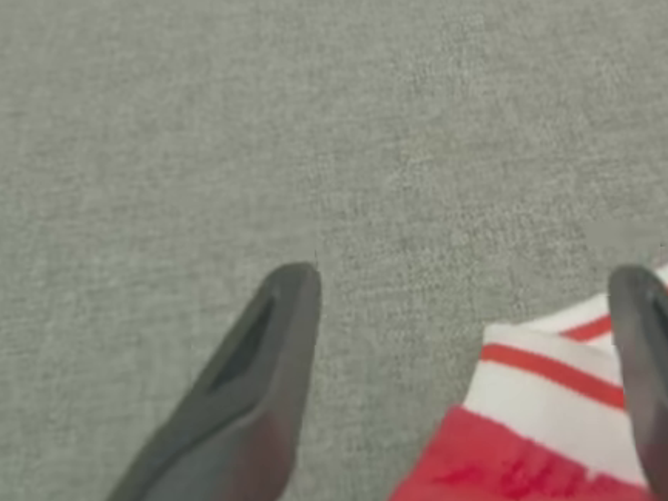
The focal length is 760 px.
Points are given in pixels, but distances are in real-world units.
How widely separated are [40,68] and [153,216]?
7.2 centimetres

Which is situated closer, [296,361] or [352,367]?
[296,361]

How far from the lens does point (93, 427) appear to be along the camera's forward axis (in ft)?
0.474

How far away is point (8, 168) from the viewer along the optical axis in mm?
192

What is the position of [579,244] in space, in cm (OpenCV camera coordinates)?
(4.8, -0.1, 14.3)

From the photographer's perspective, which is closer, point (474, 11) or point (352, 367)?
point (352, 367)

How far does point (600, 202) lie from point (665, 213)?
1.3 centimetres

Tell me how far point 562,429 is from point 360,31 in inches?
4.92

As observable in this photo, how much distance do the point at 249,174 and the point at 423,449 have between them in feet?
0.250

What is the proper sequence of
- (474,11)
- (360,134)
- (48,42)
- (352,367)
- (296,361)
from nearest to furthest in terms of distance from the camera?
(296,361) < (352,367) < (360,134) < (474,11) < (48,42)

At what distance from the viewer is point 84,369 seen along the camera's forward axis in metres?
0.152

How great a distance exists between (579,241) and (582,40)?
2.48 inches

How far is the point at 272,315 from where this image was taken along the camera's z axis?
0.094 meters

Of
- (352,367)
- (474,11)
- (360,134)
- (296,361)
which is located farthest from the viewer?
(474,11)

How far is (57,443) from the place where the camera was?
0.474 ft

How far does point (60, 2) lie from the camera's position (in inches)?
9.38

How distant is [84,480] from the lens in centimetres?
13.9

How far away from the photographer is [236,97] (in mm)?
191

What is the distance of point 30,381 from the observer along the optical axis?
0.504 ft

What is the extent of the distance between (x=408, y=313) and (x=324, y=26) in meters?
0.094

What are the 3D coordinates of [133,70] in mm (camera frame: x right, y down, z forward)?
(-50, -47, 207)

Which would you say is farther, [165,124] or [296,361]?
[165,124]

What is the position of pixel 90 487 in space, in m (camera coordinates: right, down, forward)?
(-0.040, 0.040, 0.138)
